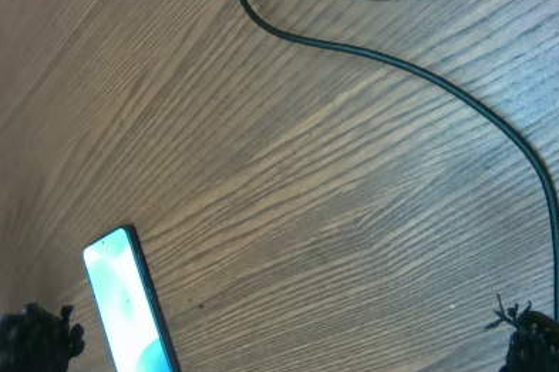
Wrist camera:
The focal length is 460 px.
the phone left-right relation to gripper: left
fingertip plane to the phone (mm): 223
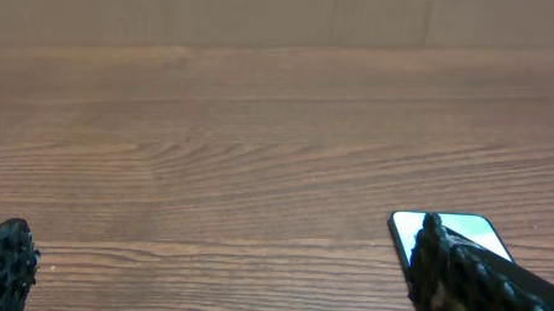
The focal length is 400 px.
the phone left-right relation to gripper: right
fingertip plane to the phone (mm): 159
